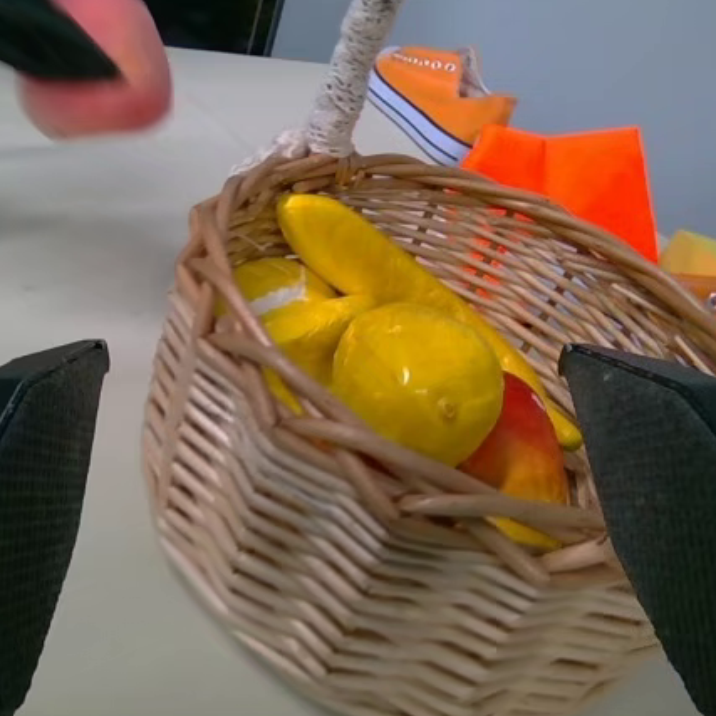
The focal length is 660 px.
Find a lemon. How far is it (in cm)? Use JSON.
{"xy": [418, 373], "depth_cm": 18.9}
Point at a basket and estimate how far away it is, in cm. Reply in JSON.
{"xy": [346, 555], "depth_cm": 16.3}
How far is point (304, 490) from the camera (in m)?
0.161
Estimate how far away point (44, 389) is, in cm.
7.7
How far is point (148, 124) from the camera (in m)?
0.273
